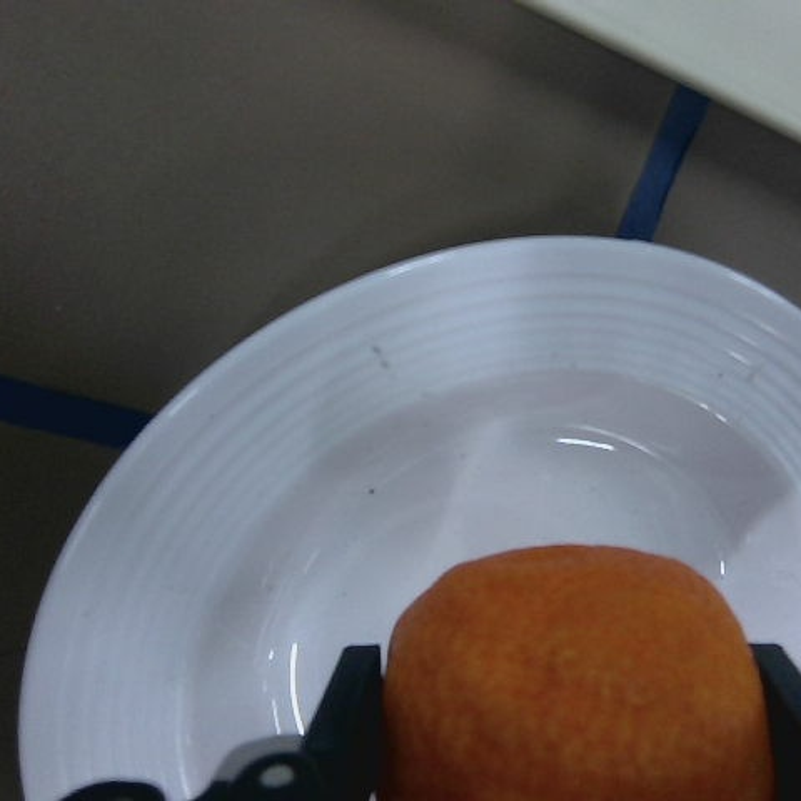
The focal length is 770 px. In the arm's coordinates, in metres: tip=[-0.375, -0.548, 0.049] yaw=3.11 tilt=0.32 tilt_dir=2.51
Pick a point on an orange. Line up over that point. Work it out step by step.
Orange: pixel (558, 671)
Spot straight below the gripper: (491, 561)
Gap right in the image ≈ -0.011 m, after correcting for the viewing angle (in raw pixels, the point is right of the landing spot)
Gap up in the image ≈ 0.025 m, after correcting for the viewing angle (in raw pixels, the point is below the landing spot)
Image right, in the arm's axes = (cos(yaw), sin(yaw)) = (cos(3.11), sin(3.11)) = (-1.000, 0.032)
Image up, in the arm's axes = (-sin(yaw), cos(yaw)) = (-0.032, -1.000)
Move = gap right * image right + gap up * image up = -0.011 * (-1.000, 0.032) + 0.025 * (-0.032, -1.000) = (0.010, -0.025) m
Goal = tip + move = (-0.375, -0.548) + (0.010, -0.025) = (-0.365, -0.573) m
Length of the move = sqrt(0.010^2 + (-0.025)^2) = 0.027 m
Lined up already (within 0.02 m)? 0.027 >= 0.02, so no
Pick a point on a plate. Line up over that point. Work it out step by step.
Plate: pixel (491, 396)
Spot straight below the gripper: (491, 561)
Gap right in the image ≈ -0.005 m
Gap up in the image ≈ 0.053 m
Image right, in the arm's axes = (cos(yaw), sin(yaw)) = (cos(3.11), sin(3.11)) = (-1.000, 0.032)
Image up, in the arm's axes = (-sin(yaw), cos(yaw)) = (-0.032, -1.000)
Move = gap right * image right + gap up * image up = -0.005 * (-1.000, 0.032) + 0.053 * (-0.032, -1.000) = (0.003, -0.053) m
Goal = tip + move = (-0.375, -0.548) + (0.003, -0.053) = (-0.372, -0.601) m
Length of the move = sqrt(0.003^2 + (-0.053)^2) = 0.053 m
Lined up already (within 0.02 m)? 0.053 >= 0.02, so no
